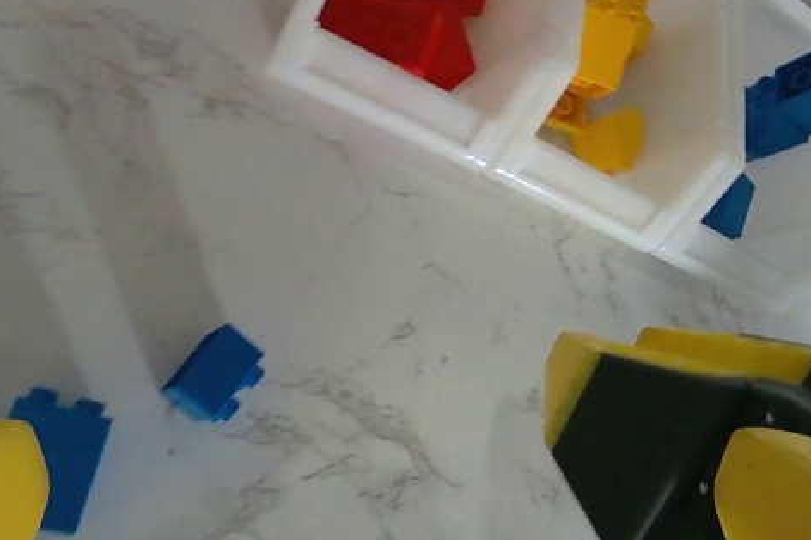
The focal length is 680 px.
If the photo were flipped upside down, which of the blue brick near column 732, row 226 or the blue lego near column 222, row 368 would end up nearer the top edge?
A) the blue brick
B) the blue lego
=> B
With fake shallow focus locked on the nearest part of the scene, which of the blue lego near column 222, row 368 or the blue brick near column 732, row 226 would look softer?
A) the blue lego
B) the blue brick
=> B
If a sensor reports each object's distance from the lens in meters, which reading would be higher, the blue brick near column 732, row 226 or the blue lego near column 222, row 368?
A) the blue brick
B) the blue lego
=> A
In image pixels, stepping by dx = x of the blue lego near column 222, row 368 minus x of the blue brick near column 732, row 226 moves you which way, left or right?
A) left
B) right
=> A
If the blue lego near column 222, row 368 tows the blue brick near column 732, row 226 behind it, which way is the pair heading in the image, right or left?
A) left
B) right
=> A
